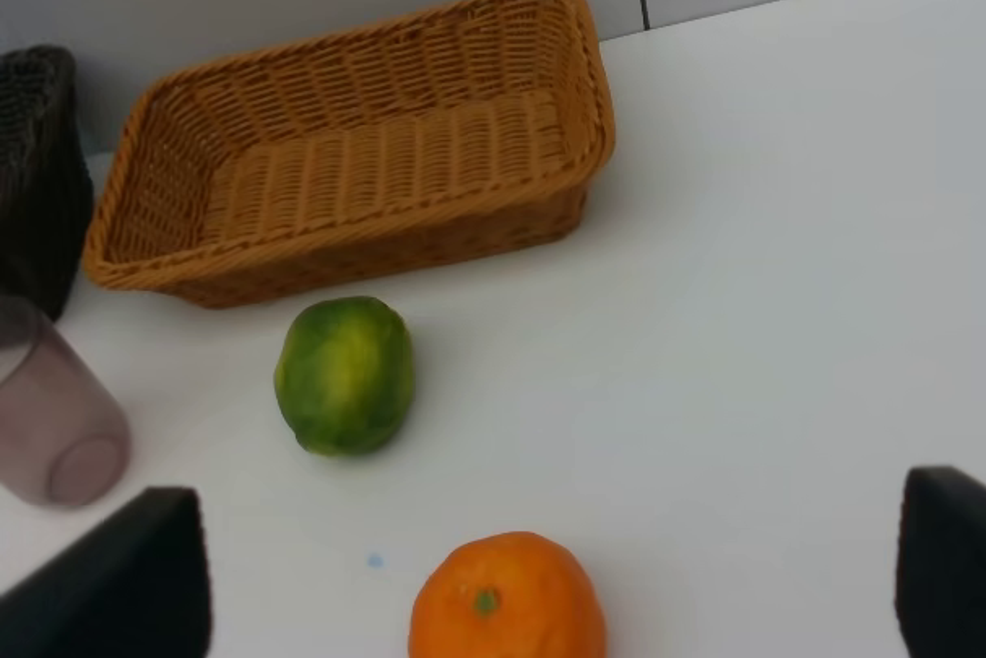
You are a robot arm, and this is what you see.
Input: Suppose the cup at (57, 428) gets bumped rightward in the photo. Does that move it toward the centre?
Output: yes
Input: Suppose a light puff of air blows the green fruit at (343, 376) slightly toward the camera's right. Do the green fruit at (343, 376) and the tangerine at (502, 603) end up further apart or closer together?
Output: closer together
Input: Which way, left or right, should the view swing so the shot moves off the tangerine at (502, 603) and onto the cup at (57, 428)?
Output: left
